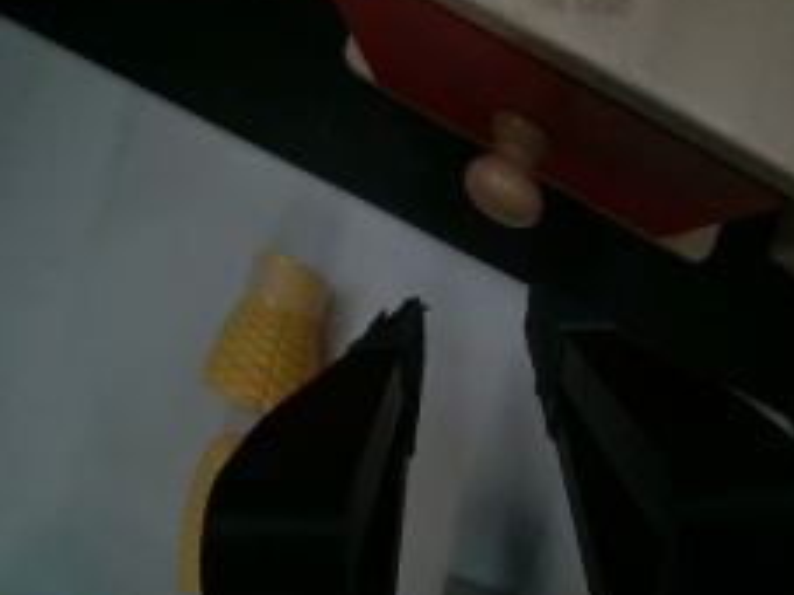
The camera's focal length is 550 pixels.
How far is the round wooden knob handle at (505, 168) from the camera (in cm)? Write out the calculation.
Actual size ≈ 2.0 cm
Edges: (470, 165), (533, 172)
Size in the image = √((533 − 470)² + (172 − 165)²) = 63 px
Depth = focal length × actual size ÷ size in the image = 550 × 2.0 ÷ 63 = 17.5 cm
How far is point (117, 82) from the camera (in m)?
0.231
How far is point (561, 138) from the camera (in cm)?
16.9
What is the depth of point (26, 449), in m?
0.214
